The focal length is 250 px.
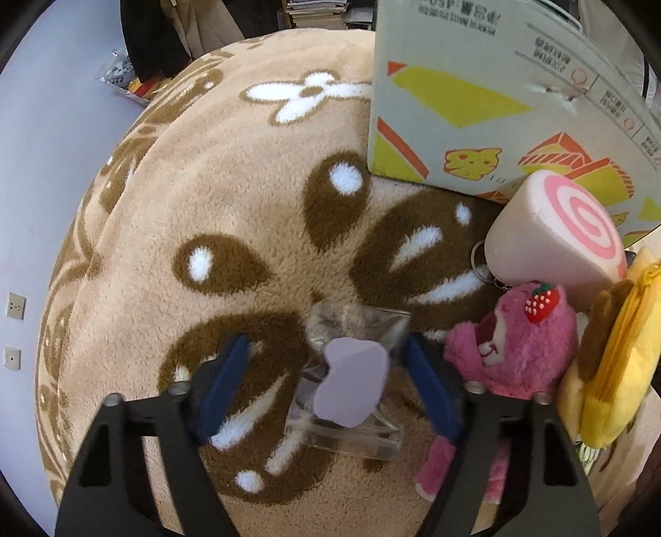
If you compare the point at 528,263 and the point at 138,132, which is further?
the point at 138,132

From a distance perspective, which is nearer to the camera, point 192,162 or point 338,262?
point 338,262

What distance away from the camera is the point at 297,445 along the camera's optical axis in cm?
10.5

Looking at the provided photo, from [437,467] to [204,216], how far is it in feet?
0.586

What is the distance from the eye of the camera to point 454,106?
77 millimetres

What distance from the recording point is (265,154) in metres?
0.143

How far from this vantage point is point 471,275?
122 millimetres

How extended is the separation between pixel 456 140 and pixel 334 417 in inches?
5.03

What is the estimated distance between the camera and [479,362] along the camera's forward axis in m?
0.094

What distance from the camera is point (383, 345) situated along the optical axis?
0.350ft

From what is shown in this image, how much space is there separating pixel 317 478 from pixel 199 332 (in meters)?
0.099

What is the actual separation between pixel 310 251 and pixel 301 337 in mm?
42

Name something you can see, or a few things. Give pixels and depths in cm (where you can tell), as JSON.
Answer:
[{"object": "tan plush rug", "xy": [231, 197], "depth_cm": 13.7}, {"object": "pink strawberry bear", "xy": [516, 351], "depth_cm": 7.7}, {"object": "clear plastic packet", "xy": [350, 395]}]

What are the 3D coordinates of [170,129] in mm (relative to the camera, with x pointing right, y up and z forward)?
(-141, 126, 173)

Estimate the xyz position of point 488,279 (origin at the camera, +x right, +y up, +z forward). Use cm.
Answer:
(8.9, -0.6, 12.0)

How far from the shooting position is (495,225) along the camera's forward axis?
10.9cm

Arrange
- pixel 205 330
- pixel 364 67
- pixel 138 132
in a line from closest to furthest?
1. pixel 205 330
2. pixel 364 67
3. pixel 138 132

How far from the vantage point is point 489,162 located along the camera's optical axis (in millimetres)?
98
